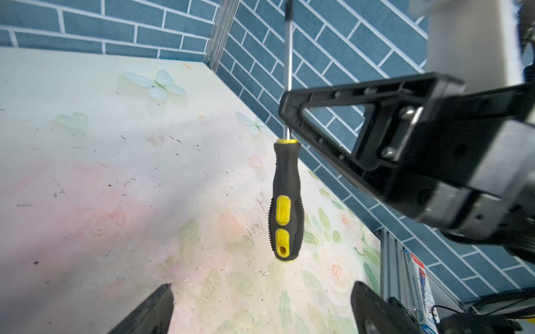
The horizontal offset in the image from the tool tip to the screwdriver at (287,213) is 1.8 cm to the right.
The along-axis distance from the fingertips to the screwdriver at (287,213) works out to 3.9 cm.
